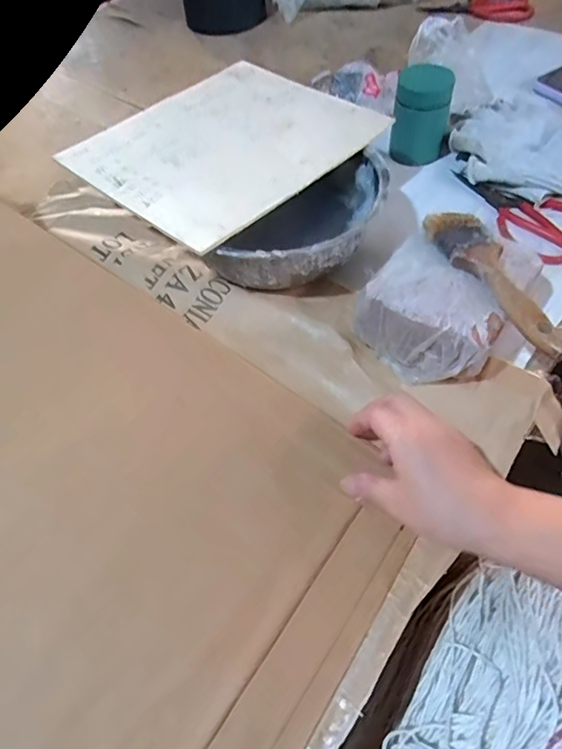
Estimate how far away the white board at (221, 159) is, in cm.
55.1
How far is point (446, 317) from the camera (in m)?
0.43
